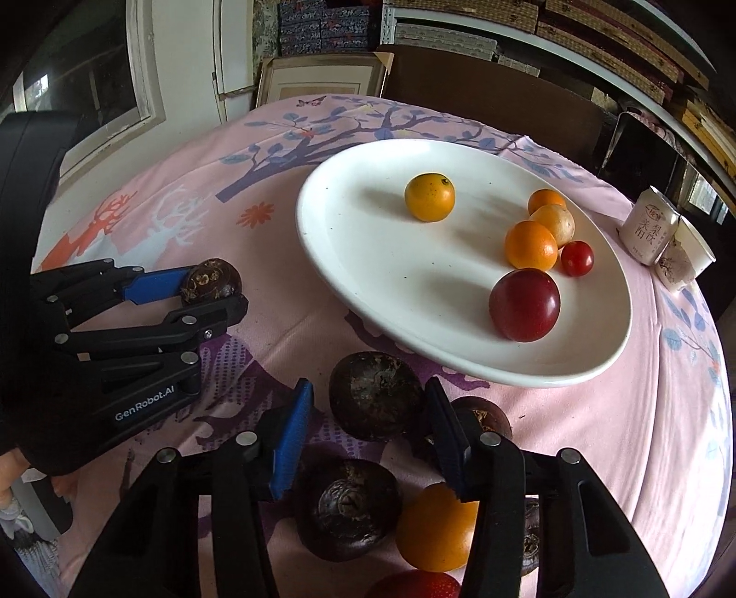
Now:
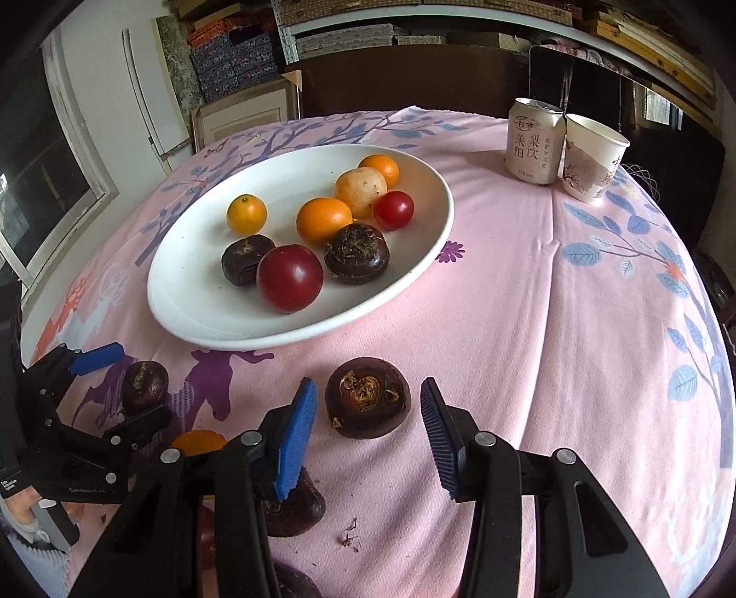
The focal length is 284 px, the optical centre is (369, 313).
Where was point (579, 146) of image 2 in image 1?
[684, 248]
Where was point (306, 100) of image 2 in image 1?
[389, 85]
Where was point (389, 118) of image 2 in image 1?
[515, 143]
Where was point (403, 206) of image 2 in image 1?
[589, 259]
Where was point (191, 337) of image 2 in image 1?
[449, 357]
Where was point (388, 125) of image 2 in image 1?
[517, 150]
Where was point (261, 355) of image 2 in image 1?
[474, 382]
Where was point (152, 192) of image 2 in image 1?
[231, 123]
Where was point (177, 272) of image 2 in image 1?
[328, 233]
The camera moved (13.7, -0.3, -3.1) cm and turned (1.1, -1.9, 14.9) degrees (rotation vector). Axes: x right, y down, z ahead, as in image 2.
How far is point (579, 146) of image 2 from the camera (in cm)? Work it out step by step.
In image 1: (684, 248)
Lens distortion: too large to triangulate
Depth ≈ 18.2 cm
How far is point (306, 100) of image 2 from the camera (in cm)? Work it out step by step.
In image 1: (389, 85)
Lens distortion: too large to triangulate
Depth ≈ 89.8 cm
